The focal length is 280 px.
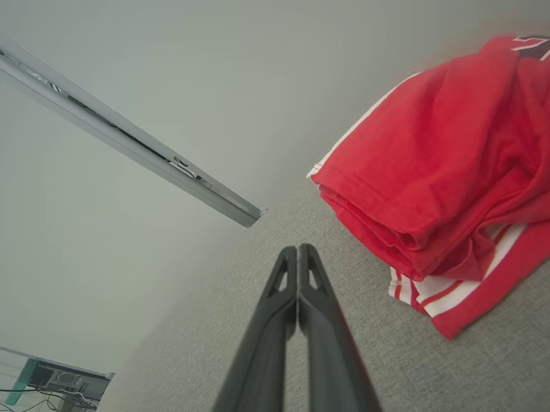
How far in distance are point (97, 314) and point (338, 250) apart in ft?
3.376

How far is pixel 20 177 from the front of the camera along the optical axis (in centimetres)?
70.4

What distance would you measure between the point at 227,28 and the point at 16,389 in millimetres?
1704

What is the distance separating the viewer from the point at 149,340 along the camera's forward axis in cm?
56.5

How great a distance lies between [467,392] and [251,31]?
64.5 cm

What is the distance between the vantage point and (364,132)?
0.224 metres

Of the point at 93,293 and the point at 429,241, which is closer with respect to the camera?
the point at 429,241

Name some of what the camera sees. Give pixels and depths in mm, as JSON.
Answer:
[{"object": "garment", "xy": [479, 149], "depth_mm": 144}]

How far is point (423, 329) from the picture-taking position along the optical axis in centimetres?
16.9

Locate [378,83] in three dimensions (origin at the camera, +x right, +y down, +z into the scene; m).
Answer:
(0.231, -0.273, 0.638)

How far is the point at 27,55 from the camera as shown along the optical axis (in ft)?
1.917

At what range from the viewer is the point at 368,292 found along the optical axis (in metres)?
0.213

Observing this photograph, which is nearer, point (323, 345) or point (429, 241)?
point (323, 345)

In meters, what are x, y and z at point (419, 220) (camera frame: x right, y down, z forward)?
(0.075, 0.007, 0.142)

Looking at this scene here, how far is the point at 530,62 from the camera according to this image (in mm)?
158

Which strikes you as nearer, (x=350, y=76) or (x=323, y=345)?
(x=323, y=345)

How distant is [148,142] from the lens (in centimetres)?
69.3

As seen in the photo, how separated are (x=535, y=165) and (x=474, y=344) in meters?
0.104
